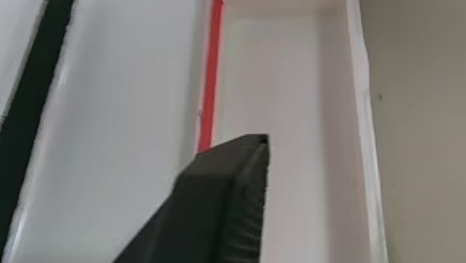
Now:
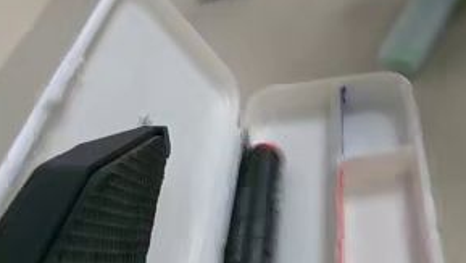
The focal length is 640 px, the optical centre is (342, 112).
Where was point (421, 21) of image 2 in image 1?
out of view
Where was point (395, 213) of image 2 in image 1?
[304, 67]
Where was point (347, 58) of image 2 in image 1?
out of view
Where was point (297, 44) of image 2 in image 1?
out of view
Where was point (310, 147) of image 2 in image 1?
out of view
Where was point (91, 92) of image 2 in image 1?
out of view
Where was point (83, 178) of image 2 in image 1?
on the gripper
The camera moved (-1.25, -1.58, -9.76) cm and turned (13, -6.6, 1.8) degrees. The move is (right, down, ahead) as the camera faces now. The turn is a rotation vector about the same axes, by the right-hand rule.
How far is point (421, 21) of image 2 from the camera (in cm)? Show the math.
Same point in image 1: out of view, so can't triangulate
Estimated depth ≈ 37.3 cm
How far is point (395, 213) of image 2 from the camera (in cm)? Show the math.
Same point in image 1: (304, 67)
Lens distortion: small
Without the rotation = (304, 67) rotated by (-13, 6.6, -1.8) degrees = (379, 213)
Parallax in x = 379 - 395 = -16 px
Pixels from centre = 379 - 342 = 37 px
Depth = (focal length * move right - pixels from centre * move ahead) / parallax = (640 * (-1.25) - 37 * (-9.76)) / (-16) = (-800 - (-361.12)) / (-16) = -438.88 / (-16) = 27.4 cm
